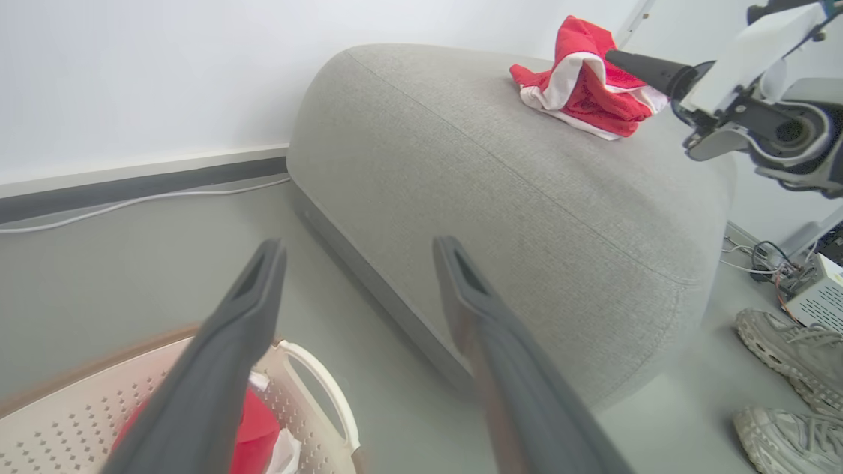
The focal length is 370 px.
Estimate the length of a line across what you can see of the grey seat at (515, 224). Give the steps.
Real size ≈ 53.3 cm
Edge pixels: (302, 190), (718, 258)
Size in the image = √((718 − 302)² + (258 − 190)²) = 422 px
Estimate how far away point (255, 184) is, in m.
0.771
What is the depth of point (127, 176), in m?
0.598
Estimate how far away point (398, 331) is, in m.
0.602
